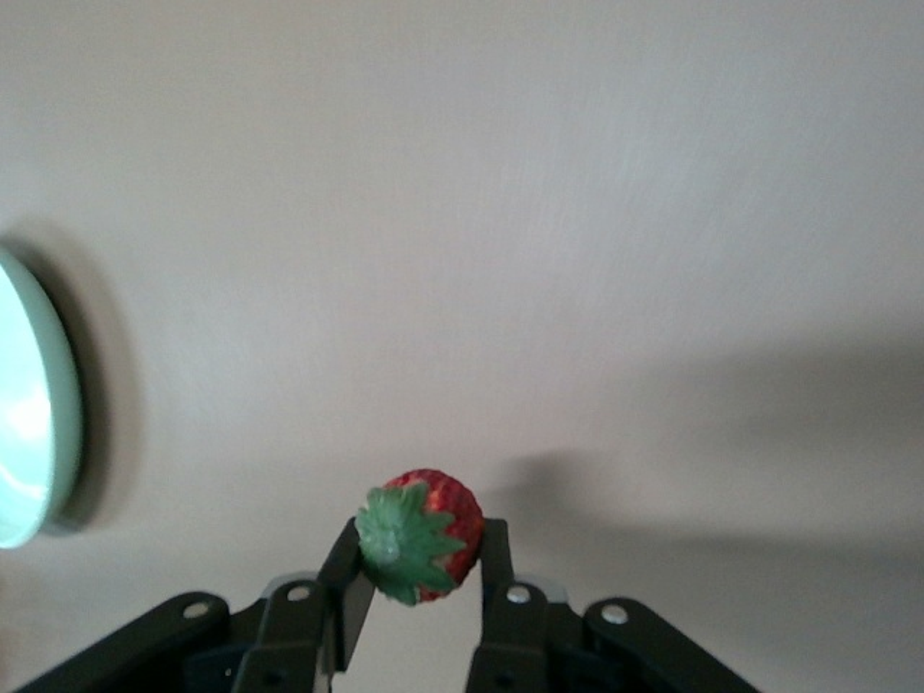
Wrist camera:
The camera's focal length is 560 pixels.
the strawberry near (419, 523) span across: 3.1 cm.
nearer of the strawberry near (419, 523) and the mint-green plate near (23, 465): The strawberry.
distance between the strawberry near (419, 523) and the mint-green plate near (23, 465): 35.6 cm.
